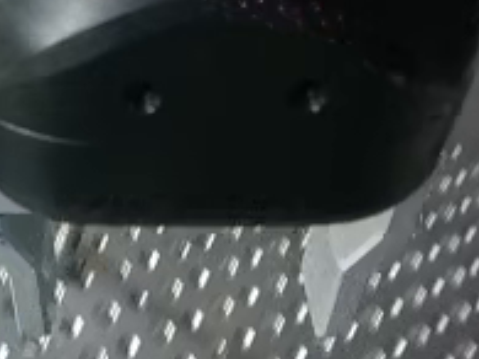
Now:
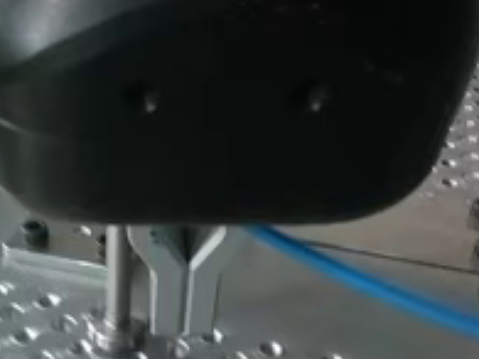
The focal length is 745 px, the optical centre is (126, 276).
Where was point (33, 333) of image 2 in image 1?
out of view
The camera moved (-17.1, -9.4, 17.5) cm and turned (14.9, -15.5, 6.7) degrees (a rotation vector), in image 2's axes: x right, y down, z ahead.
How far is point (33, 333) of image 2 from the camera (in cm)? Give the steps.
Same point in image 1: out of view, so can't triangulate
Depth ~ 25.5 cm
